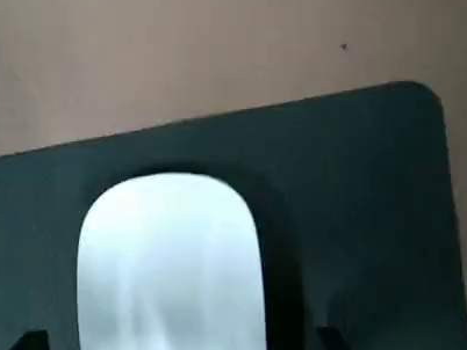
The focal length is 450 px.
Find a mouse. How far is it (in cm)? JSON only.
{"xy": [171, 312], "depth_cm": 14.3}
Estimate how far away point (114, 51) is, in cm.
15.1
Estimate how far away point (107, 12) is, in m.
0.15
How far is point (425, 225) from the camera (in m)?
0.15
